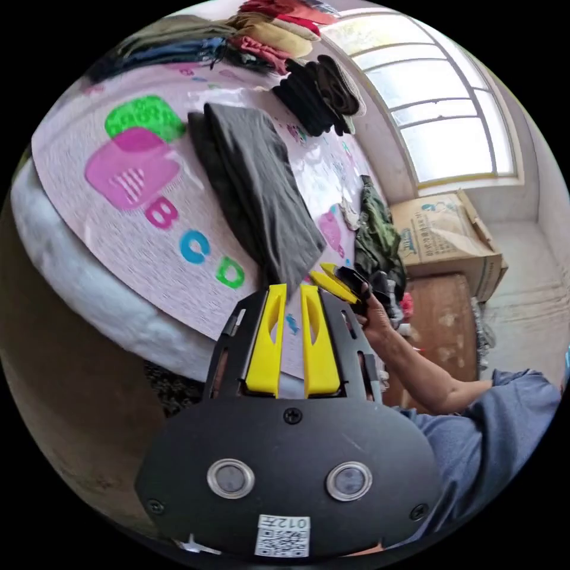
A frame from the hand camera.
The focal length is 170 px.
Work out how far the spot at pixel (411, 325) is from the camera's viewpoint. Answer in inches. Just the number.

44.2

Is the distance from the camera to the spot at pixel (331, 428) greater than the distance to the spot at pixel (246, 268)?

No.

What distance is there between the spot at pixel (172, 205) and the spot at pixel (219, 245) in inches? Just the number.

3.8

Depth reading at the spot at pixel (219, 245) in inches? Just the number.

9.8

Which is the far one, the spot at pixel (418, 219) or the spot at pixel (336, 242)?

spot at pixel (418, 219)

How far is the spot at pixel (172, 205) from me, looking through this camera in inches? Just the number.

7.6

